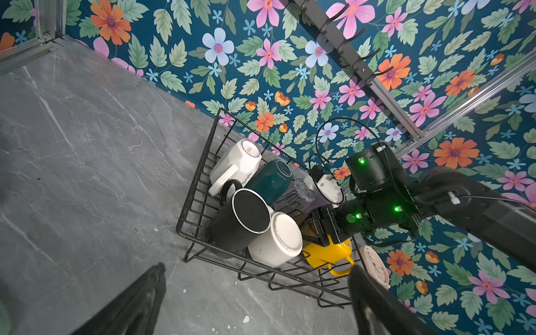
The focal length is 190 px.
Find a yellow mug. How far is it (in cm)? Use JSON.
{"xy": [330, 254], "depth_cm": 42.1}
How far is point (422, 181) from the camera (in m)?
0.27
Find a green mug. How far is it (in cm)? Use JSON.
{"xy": [270, 182], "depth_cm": 41.8}
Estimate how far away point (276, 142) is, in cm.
77.4
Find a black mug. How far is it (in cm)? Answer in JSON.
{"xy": [241, 220], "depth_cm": 28.4}
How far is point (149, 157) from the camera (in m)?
0.40
